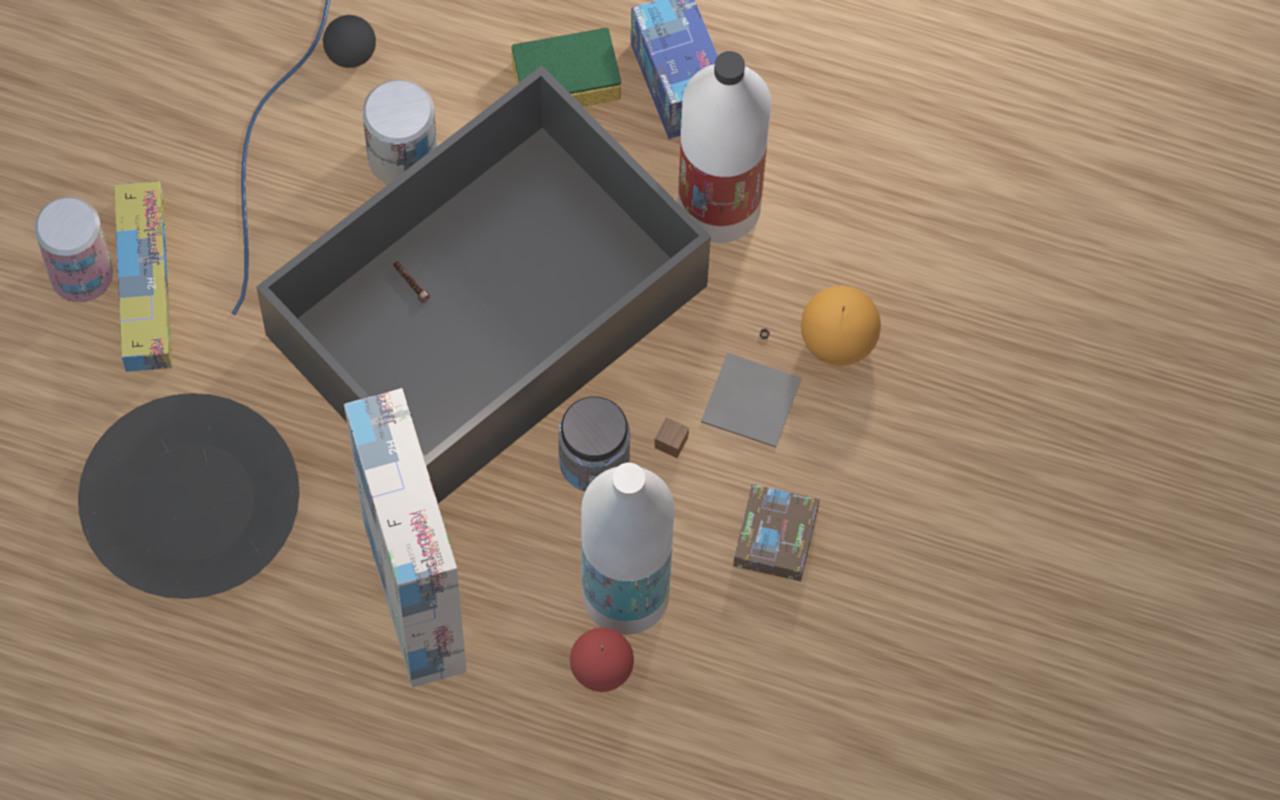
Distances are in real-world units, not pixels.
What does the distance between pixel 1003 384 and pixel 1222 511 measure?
0.26m

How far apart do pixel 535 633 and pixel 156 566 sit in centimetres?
38.6

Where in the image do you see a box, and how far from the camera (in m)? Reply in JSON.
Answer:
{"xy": [670, 53], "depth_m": 3.859}

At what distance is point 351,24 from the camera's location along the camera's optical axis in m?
3.90

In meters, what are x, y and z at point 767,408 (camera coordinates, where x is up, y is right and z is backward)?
(-0.009, 0.131, -3.786)

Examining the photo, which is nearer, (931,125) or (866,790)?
(866,790)

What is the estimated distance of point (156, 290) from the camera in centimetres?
379.1

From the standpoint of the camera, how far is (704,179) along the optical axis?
373.8 cm

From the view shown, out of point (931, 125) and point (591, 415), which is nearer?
point (591, 415)

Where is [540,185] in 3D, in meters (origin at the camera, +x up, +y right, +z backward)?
(0.225, -0.105, -3.884)

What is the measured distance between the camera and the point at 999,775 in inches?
143.31

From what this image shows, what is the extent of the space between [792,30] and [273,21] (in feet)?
1.82

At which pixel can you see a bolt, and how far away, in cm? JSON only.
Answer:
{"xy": [411, 282], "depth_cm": 382.8}

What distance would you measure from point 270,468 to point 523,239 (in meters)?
0.36

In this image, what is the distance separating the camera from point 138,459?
375.3 centimetres

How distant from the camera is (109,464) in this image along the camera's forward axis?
12.277 feet

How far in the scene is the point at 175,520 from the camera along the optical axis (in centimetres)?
373.0

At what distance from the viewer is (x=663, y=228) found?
380.8 centimetres

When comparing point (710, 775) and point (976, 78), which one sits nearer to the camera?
point (710, 775)
